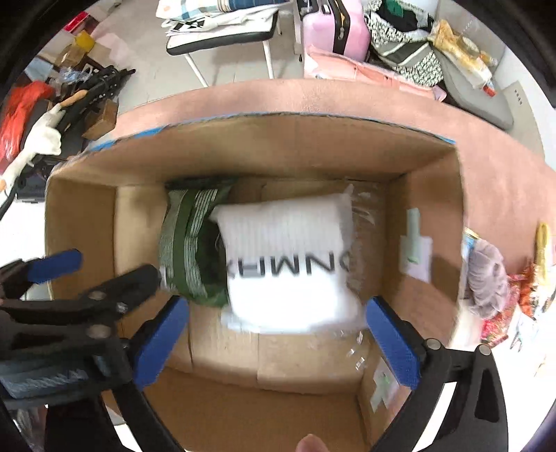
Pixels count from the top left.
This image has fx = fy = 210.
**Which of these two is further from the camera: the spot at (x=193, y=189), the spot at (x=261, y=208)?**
The spot at (x=193, y=189).

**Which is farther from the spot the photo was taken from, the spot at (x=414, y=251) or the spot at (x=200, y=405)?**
The spot at (x=200, y=405).

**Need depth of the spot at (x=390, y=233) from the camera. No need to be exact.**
17 cm.

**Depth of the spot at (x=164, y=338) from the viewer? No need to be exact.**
7 cm.

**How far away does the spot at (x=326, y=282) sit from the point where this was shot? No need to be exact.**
13 cm.

